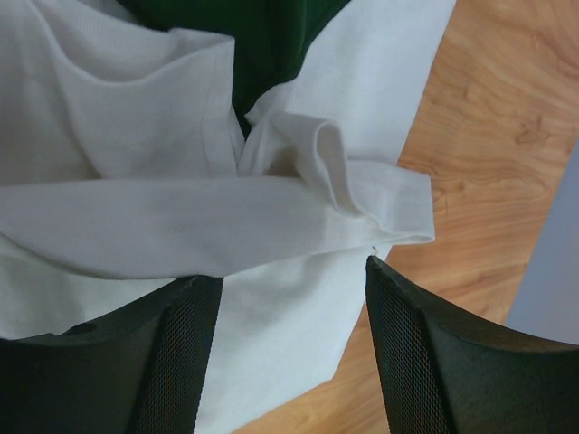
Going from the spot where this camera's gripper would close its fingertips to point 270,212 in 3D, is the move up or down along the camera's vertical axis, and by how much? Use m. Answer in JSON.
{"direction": "up", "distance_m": 0.023}

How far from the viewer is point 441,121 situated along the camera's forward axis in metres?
0.262

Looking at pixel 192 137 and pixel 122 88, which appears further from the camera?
pixel 192 137

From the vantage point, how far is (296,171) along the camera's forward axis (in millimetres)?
148

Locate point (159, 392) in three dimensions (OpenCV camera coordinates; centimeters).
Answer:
(-3.2, 4.1, 8.3)

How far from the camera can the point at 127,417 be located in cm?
6.9

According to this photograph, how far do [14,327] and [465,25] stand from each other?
0.299 m

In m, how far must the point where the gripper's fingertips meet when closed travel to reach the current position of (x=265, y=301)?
0.035

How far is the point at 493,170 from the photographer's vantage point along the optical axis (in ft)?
1.115

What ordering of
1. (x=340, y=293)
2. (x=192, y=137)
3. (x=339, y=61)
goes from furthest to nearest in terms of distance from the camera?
(x=340, y=293), (x=339, y=61), (x=192, y=137)

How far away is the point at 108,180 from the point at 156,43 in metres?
0.044

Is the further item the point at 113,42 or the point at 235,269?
the point at 235,269

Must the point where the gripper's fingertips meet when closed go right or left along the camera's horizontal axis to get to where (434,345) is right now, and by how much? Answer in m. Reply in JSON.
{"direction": "right", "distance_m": 0.031}

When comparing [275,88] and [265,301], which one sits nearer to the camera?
[275,88]

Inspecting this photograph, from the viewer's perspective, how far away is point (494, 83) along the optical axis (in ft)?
0.949

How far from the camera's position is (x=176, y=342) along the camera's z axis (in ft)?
0.309

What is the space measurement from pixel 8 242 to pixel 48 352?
0.068 metres

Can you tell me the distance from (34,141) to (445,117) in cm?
25.4

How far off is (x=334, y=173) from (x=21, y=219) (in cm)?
10.0

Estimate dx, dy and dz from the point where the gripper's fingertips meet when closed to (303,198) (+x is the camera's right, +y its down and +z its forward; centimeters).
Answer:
(0.4, -2.9, 0.1)

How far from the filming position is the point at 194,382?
110 mm

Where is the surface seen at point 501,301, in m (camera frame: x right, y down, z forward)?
(0.289, 0.115, 0.491)

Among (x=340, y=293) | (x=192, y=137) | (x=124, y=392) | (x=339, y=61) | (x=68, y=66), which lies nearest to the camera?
(x=124, y=392)

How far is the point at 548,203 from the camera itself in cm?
47.3

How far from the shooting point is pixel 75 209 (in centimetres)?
10.3

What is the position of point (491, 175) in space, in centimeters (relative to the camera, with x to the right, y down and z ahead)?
(19.2, -4.3, 34.2)

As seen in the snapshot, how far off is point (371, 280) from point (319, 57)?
10.0 cm
